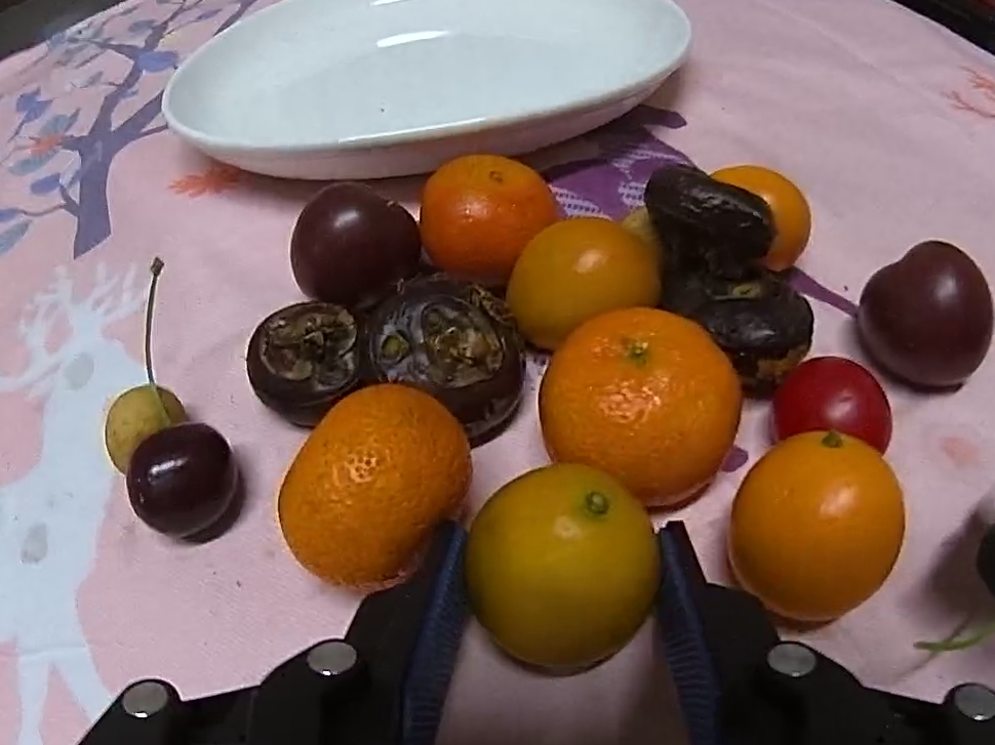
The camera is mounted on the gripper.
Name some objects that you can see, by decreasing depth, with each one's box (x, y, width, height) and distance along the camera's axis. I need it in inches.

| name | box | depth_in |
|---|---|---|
| small yellow fruit | [713, 165, 99, 107] | 7.0 |
| small yellow fruit | [507, 217, 155, 133] | 6.1 |
| dark dried mushroom | [246, 302, 117, 125] | 6.0 |
| dark dried mushroom | [661, 268, 153, 129] | 6.0 |
| dark dried mushroom | [644, 163, 131, 115] | 5.9 |
| dark dried mushroom | [364, 274, 160, 171] | 5.9 |
| small yellow fruit | [105, 384, 83, 90] | 5.5 |
| red cherry tomato | [772, 357, 120, 96] | 5.4 |
| small yellow fruit | [728, 430, 178, 193] | 4.3 |
| small yellow fruit | [466, 464, 195, 208] | 3.9 |

